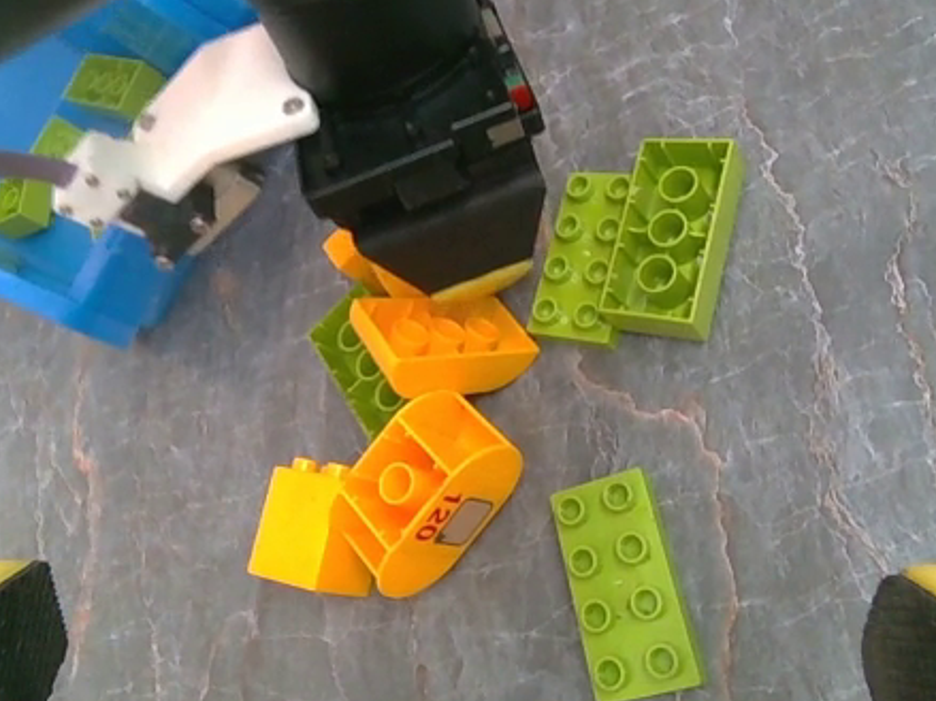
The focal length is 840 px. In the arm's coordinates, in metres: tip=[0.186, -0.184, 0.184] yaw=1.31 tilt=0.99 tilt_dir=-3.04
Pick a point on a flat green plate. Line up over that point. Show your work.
Flat green plate: pixel (632, 589)
Where the gripper would land: (774, 651)
Offset right in the picture ≈ -0.037 m
Offset up in the picture ≈ 0.017 m
Picture right, in the arm's axes = (cos(yaw), sin(yaw)) = (cos(1.31), sin(1.31)) = (0.258, 0.966)
Picture up, in the arm's axes = (-sin(yaw), cos(yaw)) = (-0.966, 0.258)
Move = offset right · picture right + offset up · picture up = -0.037 · (0.258, 0.966) + 0.017 · (-0.966, 0.258) = (-0.026, -0.031) m
Goal = tip + move = (0.186, -0.184) + (-0.026, -0.031) = (0.160, -0.215) m
Length of the move = √((-0.026)² + (-0.031)²) = 0.040 m
Lined up to begin with (within 0.02 m)? 0.040 ≥ 0.02, so no
